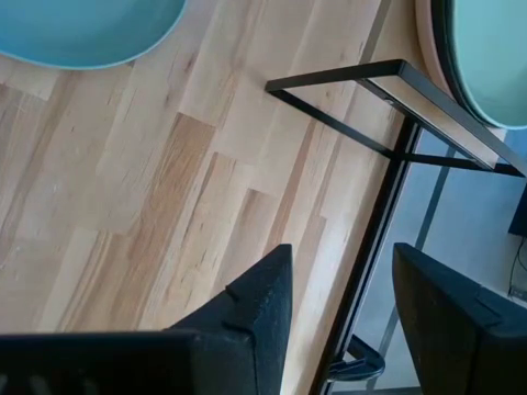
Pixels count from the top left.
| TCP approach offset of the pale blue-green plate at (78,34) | 0.192 m |
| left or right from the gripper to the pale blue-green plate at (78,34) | Left |
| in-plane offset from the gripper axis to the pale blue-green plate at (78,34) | 0.185 m left; 0.077 m up |
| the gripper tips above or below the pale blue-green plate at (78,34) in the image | Below |
